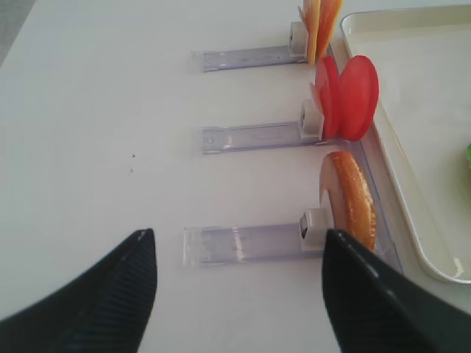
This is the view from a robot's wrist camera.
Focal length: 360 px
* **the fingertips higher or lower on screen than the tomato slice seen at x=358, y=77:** Lower.
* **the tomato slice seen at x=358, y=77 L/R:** Right.
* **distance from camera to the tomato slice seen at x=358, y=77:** 0.340m.
